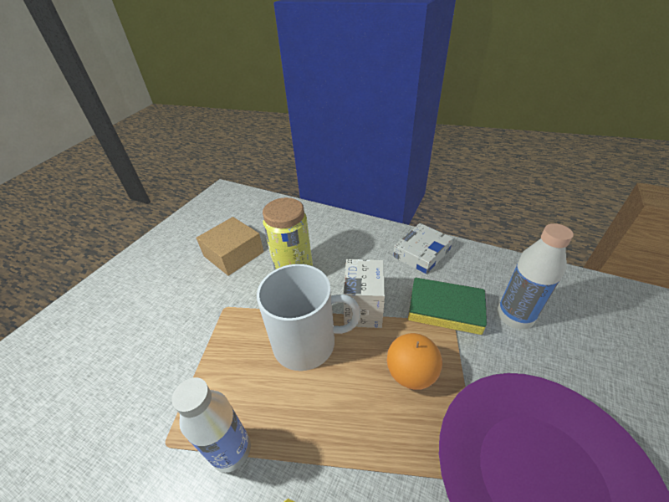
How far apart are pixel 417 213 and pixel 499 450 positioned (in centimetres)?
186.0

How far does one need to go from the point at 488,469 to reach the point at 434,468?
2.22 inches

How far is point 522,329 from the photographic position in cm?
49.2

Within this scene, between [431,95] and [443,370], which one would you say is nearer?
[443,370]

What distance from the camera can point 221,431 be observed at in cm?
31.6

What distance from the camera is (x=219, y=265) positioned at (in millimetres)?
600

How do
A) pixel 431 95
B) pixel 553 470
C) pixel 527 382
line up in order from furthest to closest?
pixel 431 95 > pixel 527 382 > pixel 553 470

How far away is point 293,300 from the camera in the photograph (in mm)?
489

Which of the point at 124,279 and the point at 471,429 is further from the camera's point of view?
the point at 124,279

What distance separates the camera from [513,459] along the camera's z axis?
36.6cm

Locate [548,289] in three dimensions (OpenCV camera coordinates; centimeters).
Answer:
(27.4, 5.0, 43.4)

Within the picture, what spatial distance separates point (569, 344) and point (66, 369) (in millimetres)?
705

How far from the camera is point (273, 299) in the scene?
18.17 inches

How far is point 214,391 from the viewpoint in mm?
323

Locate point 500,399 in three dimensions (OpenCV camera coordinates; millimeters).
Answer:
(199, 178, 406)

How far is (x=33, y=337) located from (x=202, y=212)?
0.36 meters

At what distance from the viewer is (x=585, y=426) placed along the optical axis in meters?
0.38
